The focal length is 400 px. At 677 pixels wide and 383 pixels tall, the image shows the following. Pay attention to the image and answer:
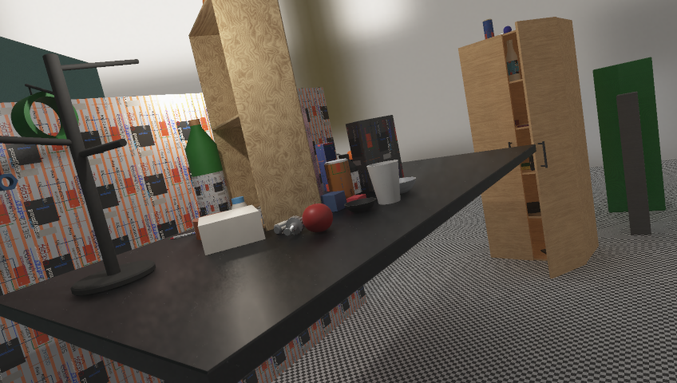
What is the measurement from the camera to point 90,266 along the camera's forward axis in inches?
38.18

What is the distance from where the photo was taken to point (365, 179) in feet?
4.04

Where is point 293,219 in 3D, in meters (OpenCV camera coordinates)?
(-0.095, 0.060, 0.856)

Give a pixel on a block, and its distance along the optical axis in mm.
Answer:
(334, 200), 1015 mm

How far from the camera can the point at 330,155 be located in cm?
137.3

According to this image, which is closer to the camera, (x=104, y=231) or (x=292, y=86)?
(x=104, y=231)

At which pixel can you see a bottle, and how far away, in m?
(207, 171), 1.125 m

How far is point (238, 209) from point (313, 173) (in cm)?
20.4

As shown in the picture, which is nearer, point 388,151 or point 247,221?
point 247,221

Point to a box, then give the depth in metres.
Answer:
[230,229], 0.851 metres

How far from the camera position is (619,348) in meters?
1.44

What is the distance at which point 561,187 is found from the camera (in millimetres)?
2061

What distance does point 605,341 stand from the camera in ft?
4.89

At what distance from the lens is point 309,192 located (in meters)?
1.01

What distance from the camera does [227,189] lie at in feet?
4.05

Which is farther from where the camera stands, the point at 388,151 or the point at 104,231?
the point at 388,151

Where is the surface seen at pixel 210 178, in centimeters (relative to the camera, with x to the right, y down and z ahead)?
(-35.8, -3.7, 112.9)

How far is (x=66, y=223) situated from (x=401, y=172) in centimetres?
99.8

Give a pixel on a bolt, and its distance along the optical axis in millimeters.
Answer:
(294, 226), 838 millimeters

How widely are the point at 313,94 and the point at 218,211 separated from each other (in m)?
1.07

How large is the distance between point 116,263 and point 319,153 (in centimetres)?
78.2
